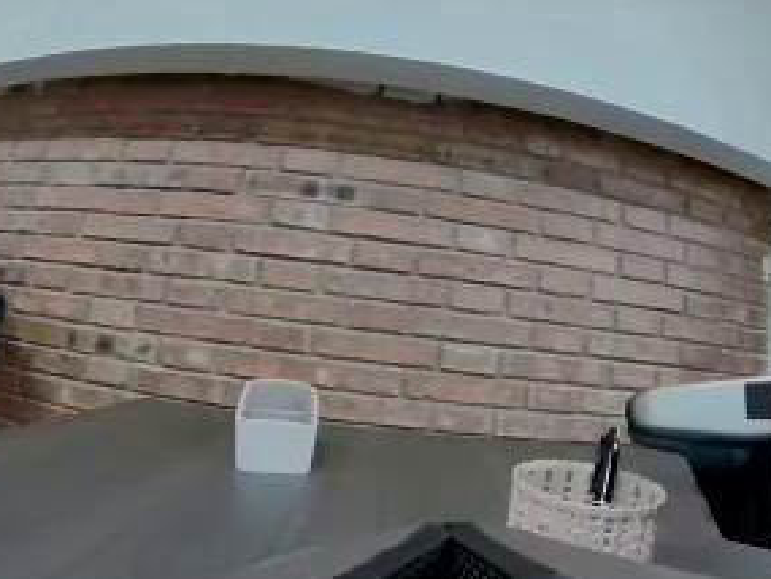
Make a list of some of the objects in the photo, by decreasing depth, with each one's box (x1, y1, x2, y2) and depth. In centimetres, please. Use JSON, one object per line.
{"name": "white plastic container", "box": [235, 379, 319, 473], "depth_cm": 43.3}
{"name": "white woven basket", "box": [509, 460, 665, 560], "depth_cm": 19.6}

